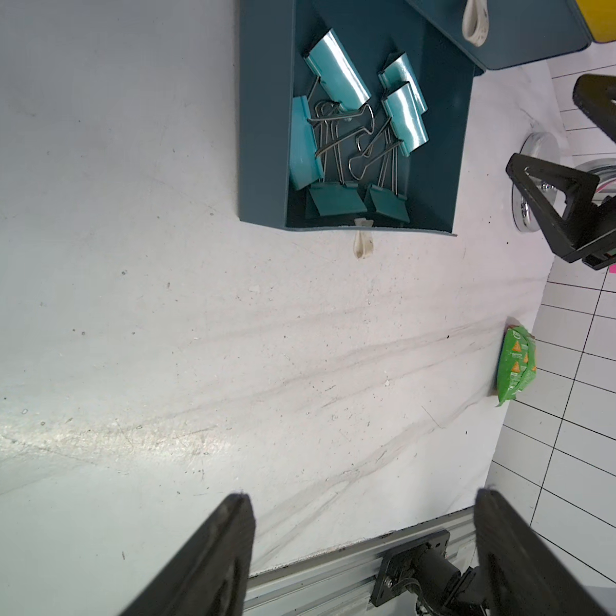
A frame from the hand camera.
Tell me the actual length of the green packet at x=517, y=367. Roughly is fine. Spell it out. one hundred thirty-six millimetres
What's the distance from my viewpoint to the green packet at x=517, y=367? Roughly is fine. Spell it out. six hundred thirty-two millimetres
